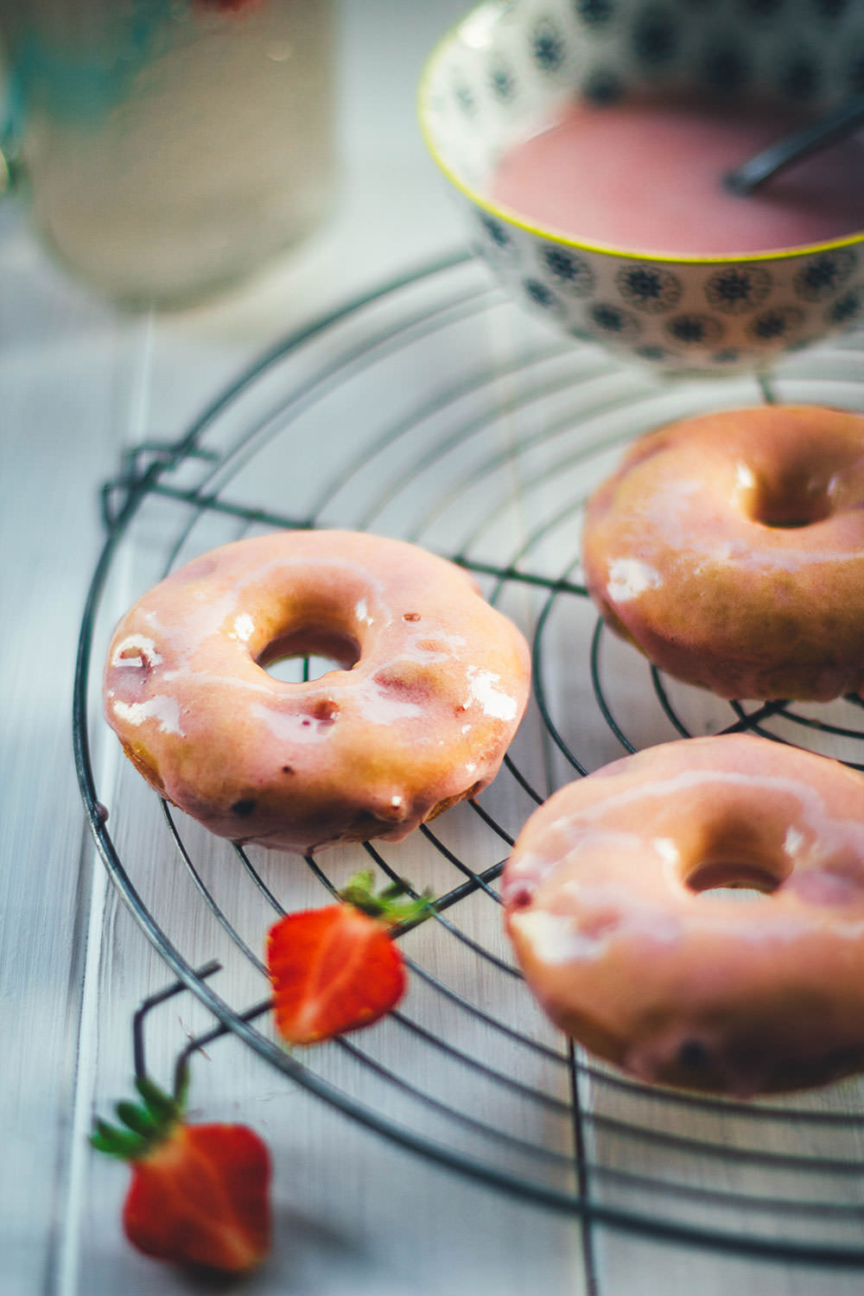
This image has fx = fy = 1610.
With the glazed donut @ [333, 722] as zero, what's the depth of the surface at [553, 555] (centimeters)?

9.8

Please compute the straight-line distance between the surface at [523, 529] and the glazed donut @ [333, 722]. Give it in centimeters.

12.4

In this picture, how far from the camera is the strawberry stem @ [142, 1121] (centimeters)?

29.2

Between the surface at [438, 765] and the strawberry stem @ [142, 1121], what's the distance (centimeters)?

8.6

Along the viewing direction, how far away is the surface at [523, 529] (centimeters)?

42.6

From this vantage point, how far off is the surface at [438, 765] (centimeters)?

31.8

